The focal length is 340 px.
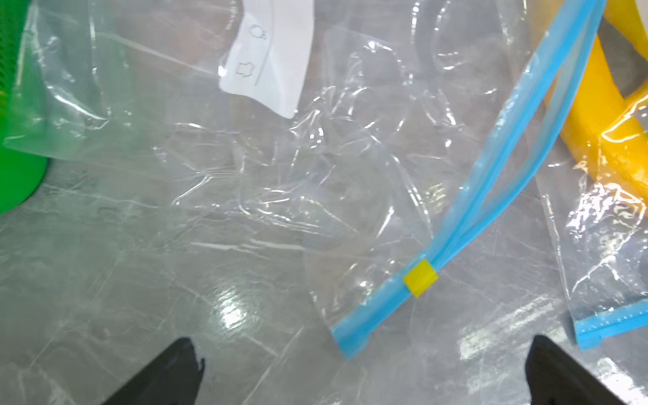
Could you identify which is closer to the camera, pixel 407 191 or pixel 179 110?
pixel 407 191

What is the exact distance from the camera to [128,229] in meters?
0.250

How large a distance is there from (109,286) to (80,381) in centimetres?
5.1

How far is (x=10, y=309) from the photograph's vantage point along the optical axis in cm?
25.6

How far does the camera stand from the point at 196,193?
24.4cm

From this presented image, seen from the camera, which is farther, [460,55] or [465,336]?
[460,55]

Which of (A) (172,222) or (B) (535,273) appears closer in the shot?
(B) (535,273)

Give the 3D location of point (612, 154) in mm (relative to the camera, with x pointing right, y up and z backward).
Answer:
(163, 25, -170)

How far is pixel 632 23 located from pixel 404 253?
185 millimetres

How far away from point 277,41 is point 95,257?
0.181 m

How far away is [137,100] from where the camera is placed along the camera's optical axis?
268 mm

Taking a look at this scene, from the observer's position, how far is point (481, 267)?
0.645 ft

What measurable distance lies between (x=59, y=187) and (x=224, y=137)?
123 millimetres

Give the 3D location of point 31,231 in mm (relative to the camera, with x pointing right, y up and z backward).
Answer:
(-201, -16, -265)

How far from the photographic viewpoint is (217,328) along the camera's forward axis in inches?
8.85

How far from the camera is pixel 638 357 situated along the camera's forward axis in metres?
0.172

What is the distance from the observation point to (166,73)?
0.876 feet
